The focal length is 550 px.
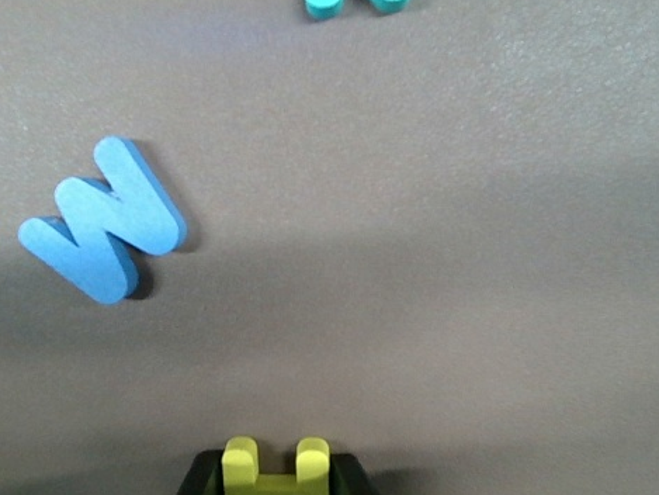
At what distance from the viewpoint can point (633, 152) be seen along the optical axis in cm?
13.6

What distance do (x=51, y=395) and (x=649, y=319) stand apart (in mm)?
165

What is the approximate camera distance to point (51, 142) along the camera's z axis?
14.3 cm

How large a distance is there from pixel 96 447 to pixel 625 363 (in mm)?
148

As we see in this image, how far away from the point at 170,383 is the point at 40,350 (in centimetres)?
3.9

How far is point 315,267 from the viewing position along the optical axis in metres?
0.143

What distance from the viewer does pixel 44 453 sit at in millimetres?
154

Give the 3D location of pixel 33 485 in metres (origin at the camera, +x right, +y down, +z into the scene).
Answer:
(-0.088, 0.071, 0.155)

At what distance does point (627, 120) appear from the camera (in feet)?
0.443

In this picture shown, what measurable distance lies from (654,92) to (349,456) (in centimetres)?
12.0

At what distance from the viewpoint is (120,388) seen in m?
0.150

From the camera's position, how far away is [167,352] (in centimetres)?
14.8

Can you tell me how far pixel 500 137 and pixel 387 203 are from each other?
1.27 inches

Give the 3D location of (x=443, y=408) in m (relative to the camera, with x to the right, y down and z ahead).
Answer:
(0.031, 0.044, 0.146)

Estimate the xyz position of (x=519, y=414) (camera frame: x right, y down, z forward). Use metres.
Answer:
(0.051, 0.045, 0.145)

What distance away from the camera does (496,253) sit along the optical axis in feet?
0.460

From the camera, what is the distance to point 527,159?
0.137 meters
